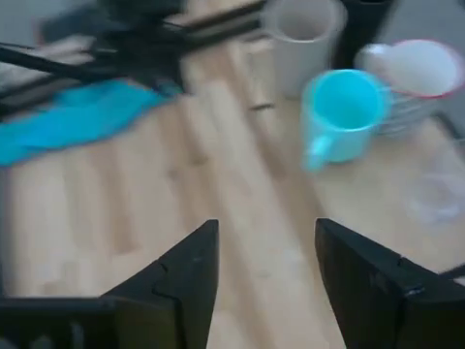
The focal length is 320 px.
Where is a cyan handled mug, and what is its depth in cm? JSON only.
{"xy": [347, 98], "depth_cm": 38.5}
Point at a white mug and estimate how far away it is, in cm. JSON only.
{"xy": [420, 67], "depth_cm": 34.6}
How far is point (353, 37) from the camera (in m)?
0.408
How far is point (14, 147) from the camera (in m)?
0.640
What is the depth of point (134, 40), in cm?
40.5
